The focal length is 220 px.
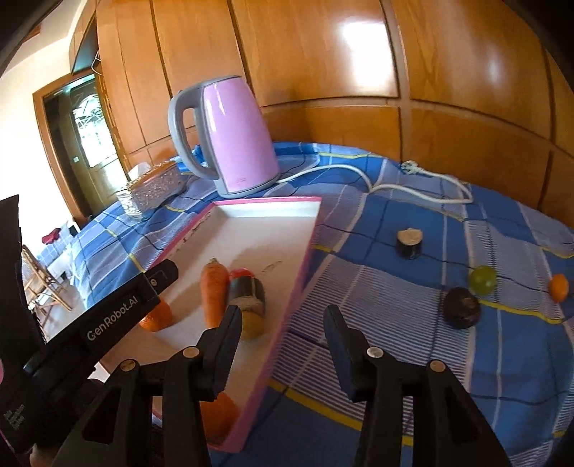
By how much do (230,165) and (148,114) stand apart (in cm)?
79.1

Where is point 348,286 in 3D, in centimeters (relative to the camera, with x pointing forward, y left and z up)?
(21.4, -6.6, -3.6)

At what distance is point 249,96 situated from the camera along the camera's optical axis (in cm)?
33.8

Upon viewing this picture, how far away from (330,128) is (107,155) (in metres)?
4.19

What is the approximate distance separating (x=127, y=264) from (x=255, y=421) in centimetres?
32.1

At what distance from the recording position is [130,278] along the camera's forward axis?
0.934ft

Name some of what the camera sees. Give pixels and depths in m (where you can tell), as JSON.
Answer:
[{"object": "green tomato", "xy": [482, 280]}, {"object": "pink electric kettle", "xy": [233, 140], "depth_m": 0.359}, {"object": "dark round fruit", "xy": [460, 312], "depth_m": 0.142}, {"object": "small orange", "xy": [559, 287]}, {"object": "eggplant chunk", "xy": [248, 287], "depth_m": 0.186}, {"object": "pale round fruit", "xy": [253, 323], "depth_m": 0.171}]

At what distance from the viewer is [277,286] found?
22.6 cm

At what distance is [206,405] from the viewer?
0.360 feet

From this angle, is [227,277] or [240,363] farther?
[227,277]

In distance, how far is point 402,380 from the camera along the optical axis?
0.201ft

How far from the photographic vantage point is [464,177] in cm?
34.0

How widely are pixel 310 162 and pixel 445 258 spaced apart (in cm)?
38.3

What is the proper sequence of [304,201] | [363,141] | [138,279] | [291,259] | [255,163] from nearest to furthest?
1. [138,279]
2. [291,259]
3. [304,201]
4. [255,163]
5. [363,141]

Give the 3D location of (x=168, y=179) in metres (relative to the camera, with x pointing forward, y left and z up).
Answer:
(0.517, 0.307, 0.192)

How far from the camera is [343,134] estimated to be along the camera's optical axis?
45.4 cm

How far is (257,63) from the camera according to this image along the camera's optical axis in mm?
418

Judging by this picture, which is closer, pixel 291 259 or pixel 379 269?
pixel 379 269
